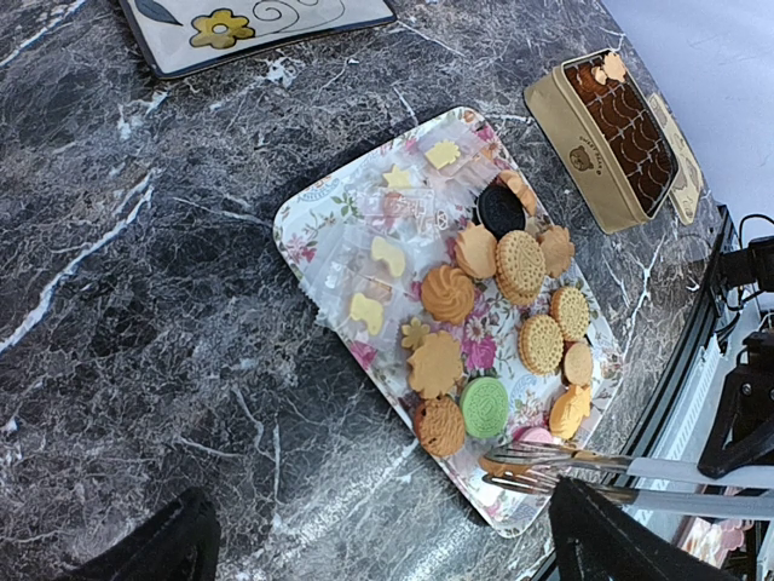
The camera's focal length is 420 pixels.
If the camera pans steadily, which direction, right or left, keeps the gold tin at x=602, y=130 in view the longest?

right

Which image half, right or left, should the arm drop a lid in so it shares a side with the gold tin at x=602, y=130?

right

